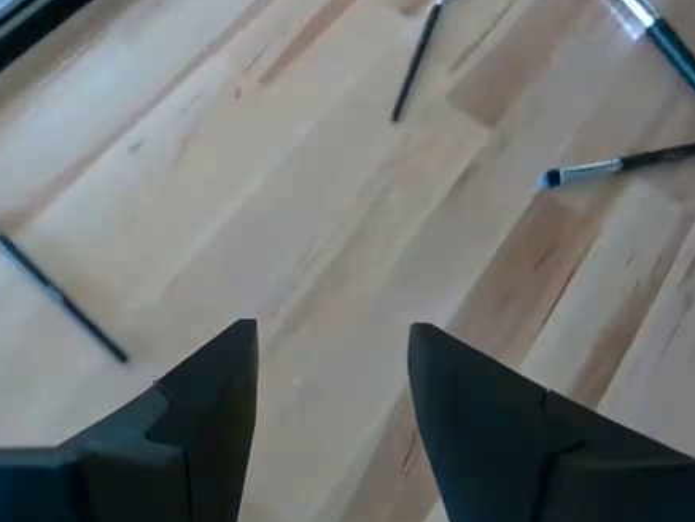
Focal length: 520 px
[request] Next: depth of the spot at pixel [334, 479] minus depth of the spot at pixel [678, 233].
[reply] -7.9 cm
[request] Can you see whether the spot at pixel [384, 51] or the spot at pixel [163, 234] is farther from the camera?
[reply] The spot at pixel [384, 51]
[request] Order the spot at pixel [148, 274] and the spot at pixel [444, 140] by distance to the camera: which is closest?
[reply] The spot at pixel [148, 274]
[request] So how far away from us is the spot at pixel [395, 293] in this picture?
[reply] 29.5 cm
